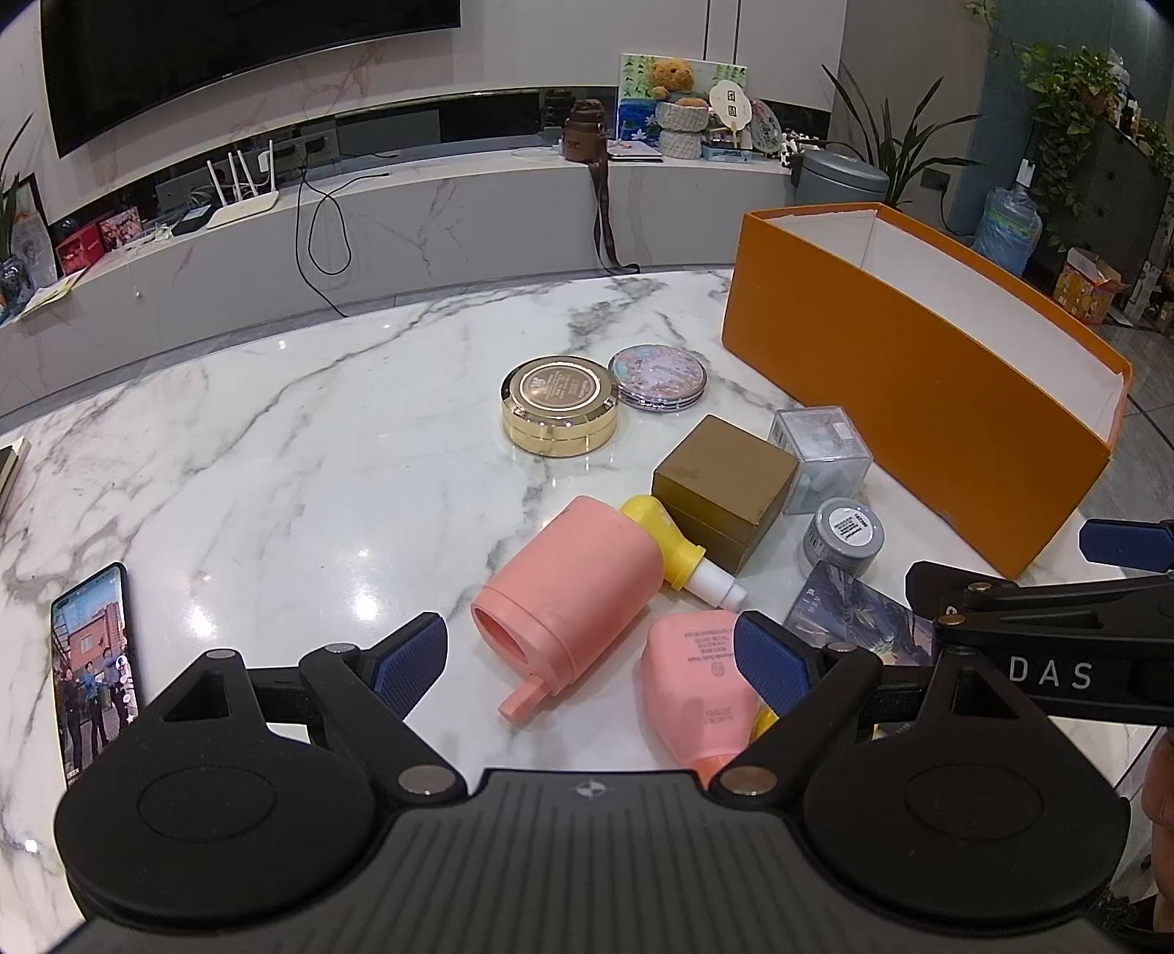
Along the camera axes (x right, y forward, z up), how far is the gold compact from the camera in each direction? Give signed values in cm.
(-1.8, 32.8, 5.4)
